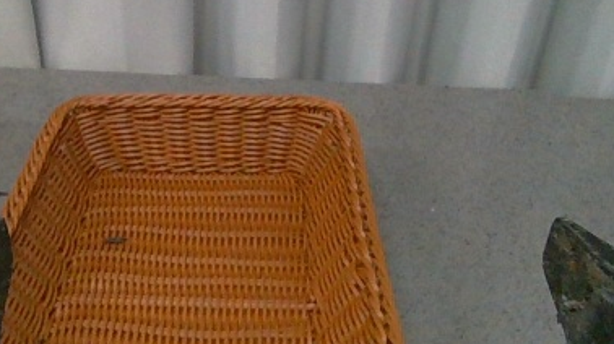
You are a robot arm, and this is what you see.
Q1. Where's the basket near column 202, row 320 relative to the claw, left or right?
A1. left

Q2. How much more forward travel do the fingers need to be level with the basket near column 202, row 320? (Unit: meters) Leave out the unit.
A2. 0.204

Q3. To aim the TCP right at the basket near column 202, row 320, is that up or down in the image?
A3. down

